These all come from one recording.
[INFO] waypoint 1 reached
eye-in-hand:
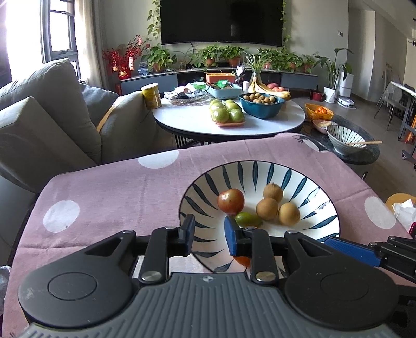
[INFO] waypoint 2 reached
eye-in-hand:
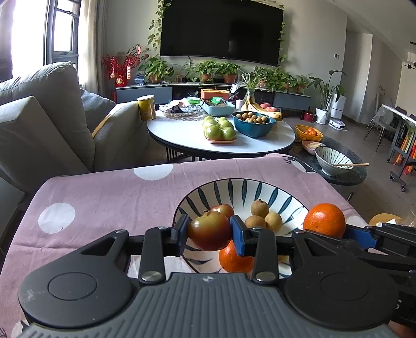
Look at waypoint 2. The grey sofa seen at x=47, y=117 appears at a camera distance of 34.9 cm.
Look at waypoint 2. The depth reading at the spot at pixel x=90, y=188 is 28.4 cm.
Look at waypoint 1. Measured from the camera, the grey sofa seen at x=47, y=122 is 34.6 cm away.
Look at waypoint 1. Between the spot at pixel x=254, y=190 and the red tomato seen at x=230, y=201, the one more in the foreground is the red tomato seen at x=230, y=201.
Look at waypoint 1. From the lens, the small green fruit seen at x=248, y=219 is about 20.0 cm away.
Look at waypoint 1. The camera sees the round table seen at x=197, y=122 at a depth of 72.0 cm.
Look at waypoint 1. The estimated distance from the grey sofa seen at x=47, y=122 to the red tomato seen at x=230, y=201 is 46.9 cm.
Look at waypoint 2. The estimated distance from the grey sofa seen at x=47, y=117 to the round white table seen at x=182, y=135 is 51.6 cm.
